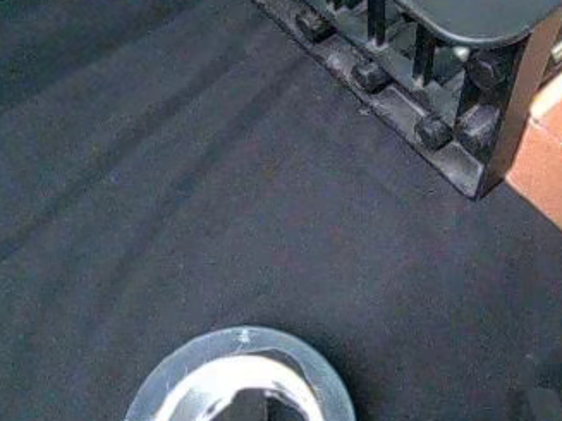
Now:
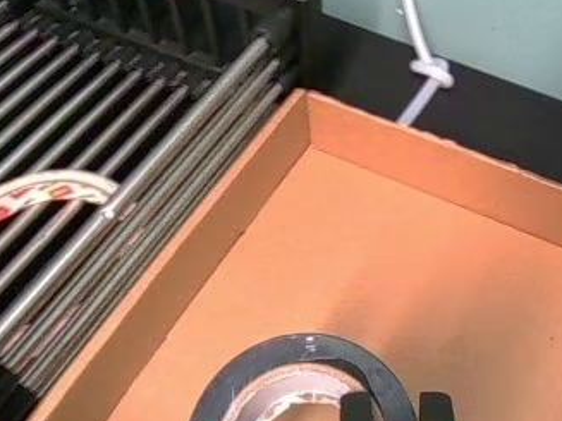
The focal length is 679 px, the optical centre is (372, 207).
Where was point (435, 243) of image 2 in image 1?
out of view
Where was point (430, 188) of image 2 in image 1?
out of view
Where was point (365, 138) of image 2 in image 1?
out of view
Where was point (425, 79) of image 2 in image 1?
out of view
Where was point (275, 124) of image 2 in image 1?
out of view
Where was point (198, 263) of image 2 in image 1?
out of view
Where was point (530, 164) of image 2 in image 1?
out of view
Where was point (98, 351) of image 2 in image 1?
out of view
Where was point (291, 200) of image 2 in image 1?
out of view
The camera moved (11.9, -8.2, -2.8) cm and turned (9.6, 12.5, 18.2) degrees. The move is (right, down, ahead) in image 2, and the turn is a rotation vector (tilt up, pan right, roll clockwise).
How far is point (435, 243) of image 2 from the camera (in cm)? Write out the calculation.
Same point in image 1: out of view, so can't triangulate
Depth by eye ≈ 33.0 cm
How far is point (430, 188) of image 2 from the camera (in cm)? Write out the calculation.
Same point in image 1: out of view, so can't triangulate
Depth by eye ≈ 34.3 cm
